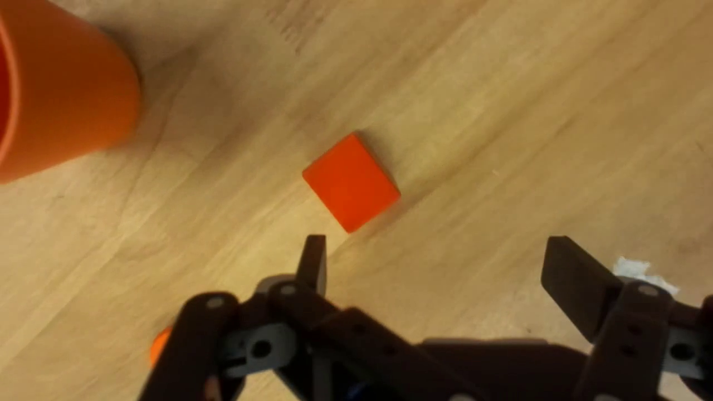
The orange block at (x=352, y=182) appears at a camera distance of 166 millimetres.
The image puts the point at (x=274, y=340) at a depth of 114 millimetres.
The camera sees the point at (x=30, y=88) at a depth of 115 millimetres.
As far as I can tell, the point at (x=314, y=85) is 190 millimetres from the camera.
